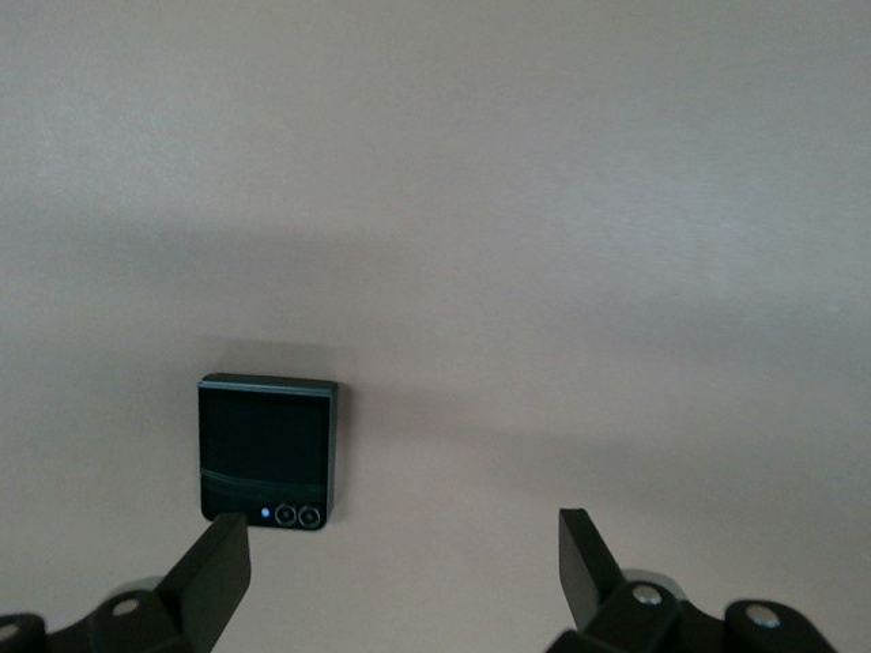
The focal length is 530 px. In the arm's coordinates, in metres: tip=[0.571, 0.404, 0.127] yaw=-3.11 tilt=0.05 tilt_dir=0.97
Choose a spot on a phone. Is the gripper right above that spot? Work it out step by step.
Phone: at (266, 453)
Spot straight below the gripper: (424, 402)
Gap right in the picture ≈ -0.083 m
Gap up in the picture ≈ -0.023 m
Picture right, in the arm's axes = (cos(yaw), sin(yaw)) = (cos(-3.11), sin(-3.11)) = (-1.000, -0.032)
Picture up, in the arm's axes = (-sin(yaw), cos(yaw)) = (0.032, -1.000)
Move = gap right × picture right + gap up × picture up = -0.083 × (-1.000, -0.032) + (-0.023) × (0.032, -1.000) = (0.082, 0.026) m
New position = tip + move = (0.571, 0.404) + (0.082, 0.026) = (0.653, 0.430) m
Length of the move = √(0.082² + 0.026²) = 0.086 m
Lined up (within 0.02 m)? 0.086 ≥ 0.02, so no
